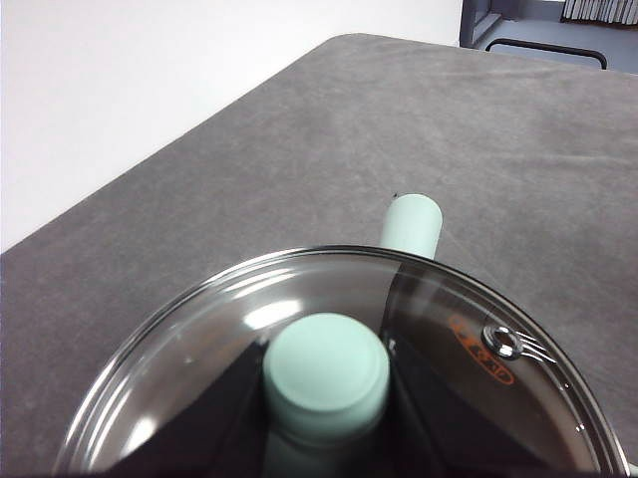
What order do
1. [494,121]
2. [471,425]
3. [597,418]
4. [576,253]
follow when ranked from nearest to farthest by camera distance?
[471,425], [597,418], [576,253], [494,121]

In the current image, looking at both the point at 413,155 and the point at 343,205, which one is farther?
the point at 413,155

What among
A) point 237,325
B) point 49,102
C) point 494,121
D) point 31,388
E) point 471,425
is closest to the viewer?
point 471,425

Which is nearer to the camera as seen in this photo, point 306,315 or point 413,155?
point 306,315

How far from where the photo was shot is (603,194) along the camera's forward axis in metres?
0.425

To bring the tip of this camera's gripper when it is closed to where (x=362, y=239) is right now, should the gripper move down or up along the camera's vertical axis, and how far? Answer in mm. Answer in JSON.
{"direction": "up", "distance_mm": 30}

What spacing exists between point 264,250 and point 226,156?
0.166 meters

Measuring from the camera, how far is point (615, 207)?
41.1cm

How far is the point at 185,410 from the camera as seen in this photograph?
83 millimetres

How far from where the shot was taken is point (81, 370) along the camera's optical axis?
32.8 cm

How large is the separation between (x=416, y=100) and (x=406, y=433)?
0.552 metres

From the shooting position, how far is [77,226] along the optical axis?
17.65 inches

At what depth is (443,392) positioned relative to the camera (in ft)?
0.287

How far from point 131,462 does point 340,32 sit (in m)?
0.803

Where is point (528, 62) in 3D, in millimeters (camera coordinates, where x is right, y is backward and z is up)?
(284, -639, 249)

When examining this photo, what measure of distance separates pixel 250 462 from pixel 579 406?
0.355 ft

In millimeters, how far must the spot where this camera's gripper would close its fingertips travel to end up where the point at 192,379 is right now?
72

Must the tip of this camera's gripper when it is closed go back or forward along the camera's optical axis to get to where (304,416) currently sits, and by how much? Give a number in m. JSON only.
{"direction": "back", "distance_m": 0.026}

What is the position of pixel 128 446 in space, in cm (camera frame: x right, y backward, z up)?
(-6.6, -15.1, -6.9)

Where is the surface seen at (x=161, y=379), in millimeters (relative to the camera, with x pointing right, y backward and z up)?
(-59, -165, -51)

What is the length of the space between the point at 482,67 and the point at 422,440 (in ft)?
2.158

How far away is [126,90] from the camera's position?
18.92 inches

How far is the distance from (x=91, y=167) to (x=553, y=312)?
0.456m

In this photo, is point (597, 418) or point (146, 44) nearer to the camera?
point (597, 418)

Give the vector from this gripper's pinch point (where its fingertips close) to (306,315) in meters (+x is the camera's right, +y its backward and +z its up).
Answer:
(-0.009, -0.065, -0.002)

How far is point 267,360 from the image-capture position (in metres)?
0.101

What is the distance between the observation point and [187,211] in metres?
0.453
